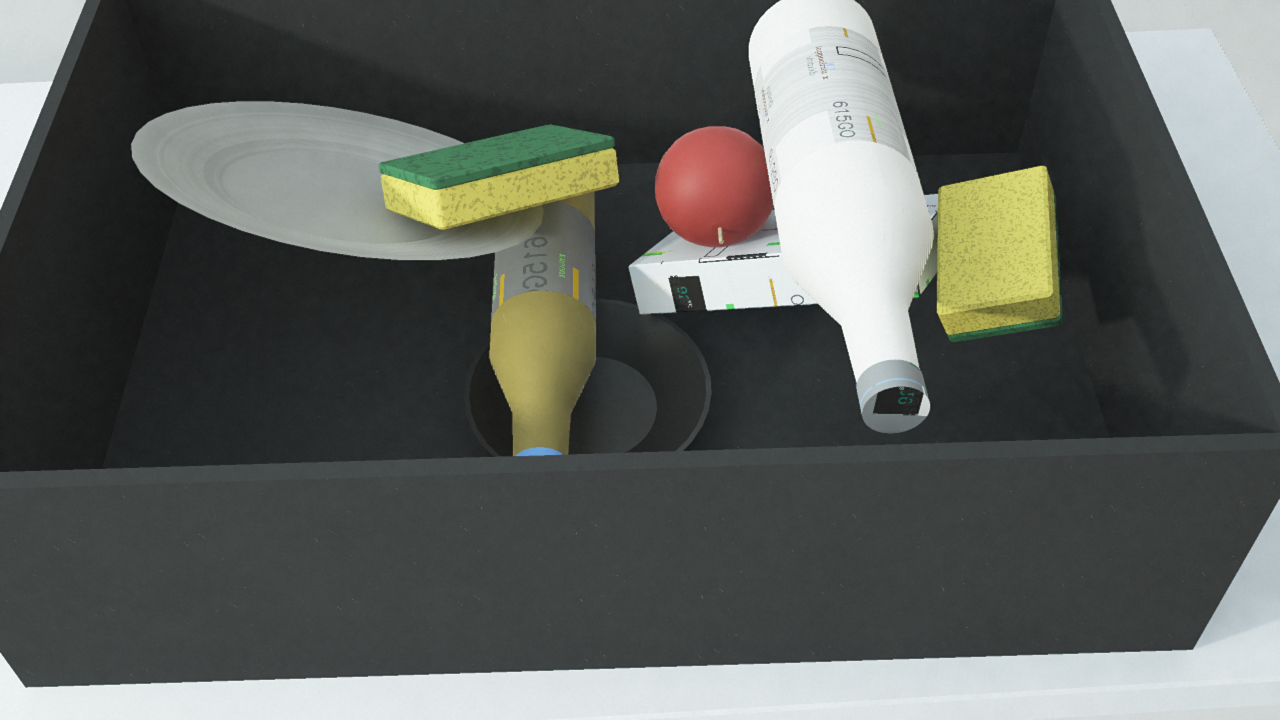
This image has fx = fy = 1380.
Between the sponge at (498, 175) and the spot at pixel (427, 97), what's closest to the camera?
The sponge at (498, 175)
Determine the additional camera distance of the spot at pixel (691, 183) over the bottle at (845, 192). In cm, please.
10.1 centimetres
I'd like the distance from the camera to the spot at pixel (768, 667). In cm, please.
70.7 centimetres
